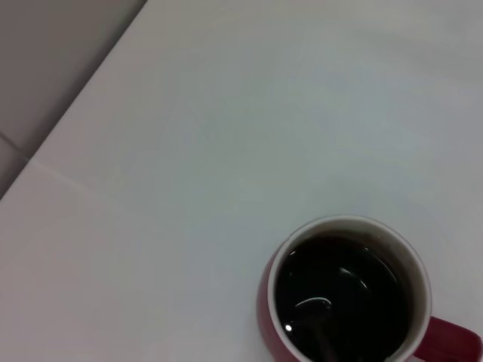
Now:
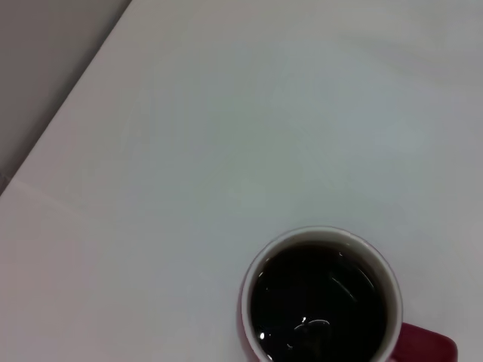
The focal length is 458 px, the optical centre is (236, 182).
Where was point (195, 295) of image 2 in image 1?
[211, 283]
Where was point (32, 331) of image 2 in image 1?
[45, 312]
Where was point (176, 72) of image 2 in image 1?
[198, 60]
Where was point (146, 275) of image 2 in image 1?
[163, 261]
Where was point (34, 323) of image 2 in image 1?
[47, 305]
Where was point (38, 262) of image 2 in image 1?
[53, 243]
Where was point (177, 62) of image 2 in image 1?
[200, 51]
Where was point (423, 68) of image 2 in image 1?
[449, 66]
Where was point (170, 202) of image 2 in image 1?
[188, 189]
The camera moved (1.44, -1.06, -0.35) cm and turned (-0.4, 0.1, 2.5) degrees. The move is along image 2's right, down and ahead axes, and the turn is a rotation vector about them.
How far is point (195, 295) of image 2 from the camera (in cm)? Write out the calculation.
Match in image 1: (211, 283)
Lens distortion: small
Corrected for the turn = (211, 283) rotated by (0.4, -0.1, -2.5) degrees = (215, 281)
Disparity in x = 215 - 195 = 20 px
Pixels from centre = 215 - 236 = -21 px
Depth = (focal length × move right - pixels from centre × move ahead) / disparity = (458 × 1.44 - (-21) × (-0.35)) / 20 = (659.52 - 7.35) / 20 = 652.17 / 20 = 32.6 cm
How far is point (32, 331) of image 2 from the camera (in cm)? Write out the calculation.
Match in image 1: (45, 312)
Lens distortion: small
Corrected for the turn = (45, 312) rotated by (0.4, -0.1, -2.5) degrees = (50, 317)
Disparity in x = 50 - 32 = 18 px
Pixels from centre = 50 - 236 = -186 px
Depth = (focal length × move right - pixels from centre × move ahead) / disparity = (458 × 1.44 - (-186) × (-0.35)) / 18 = (659.52 - 65.1) / 18 = 594.42 / 18 = 33.0 cm
